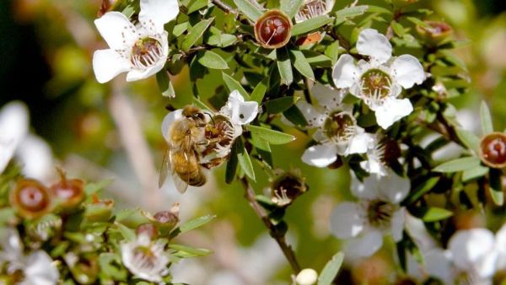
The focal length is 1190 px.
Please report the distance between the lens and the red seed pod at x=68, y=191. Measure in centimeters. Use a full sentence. The distance from the camera to the red seed pod at x=68, y=191 is 17.4 centimeters.
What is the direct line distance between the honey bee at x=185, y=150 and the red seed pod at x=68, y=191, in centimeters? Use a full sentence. The distance separating the honey bee at x=185, y=150 and the red seed pod at x=68, y=191 is roughly 2.7 centimeters.
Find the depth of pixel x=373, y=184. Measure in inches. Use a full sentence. From the viewpoint of this photo, pixel x=373, y=184 is 8.1 inches away.
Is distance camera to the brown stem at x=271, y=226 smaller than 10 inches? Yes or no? Yes.
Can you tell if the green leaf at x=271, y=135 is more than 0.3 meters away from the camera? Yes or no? No.
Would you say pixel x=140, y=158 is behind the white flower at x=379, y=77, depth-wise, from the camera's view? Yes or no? Yes.
